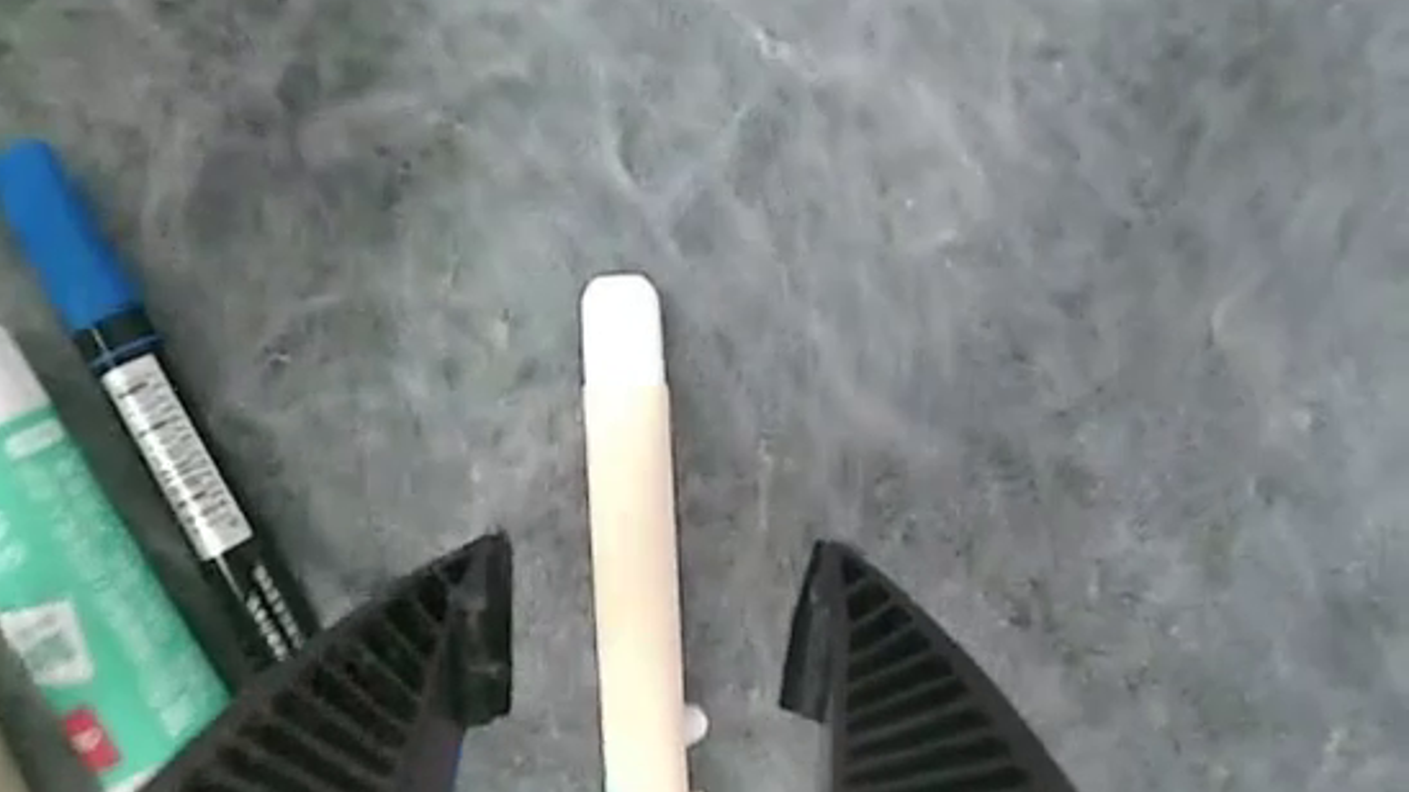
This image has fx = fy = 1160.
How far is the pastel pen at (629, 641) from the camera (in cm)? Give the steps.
Physical size: about 1.3 cm
Edge pixels: (595, 643), (682, 638)
Apparent size = sqrt((682 - 595)^2 + (643 - 638)^2) = 87 px
Distance from the camera = focal length * physical size / apparent size = 1160 * 1.3 / 87 = 17.3 cm
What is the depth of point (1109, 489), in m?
0.181
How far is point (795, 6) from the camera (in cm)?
17.2
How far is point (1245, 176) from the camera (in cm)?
18.1
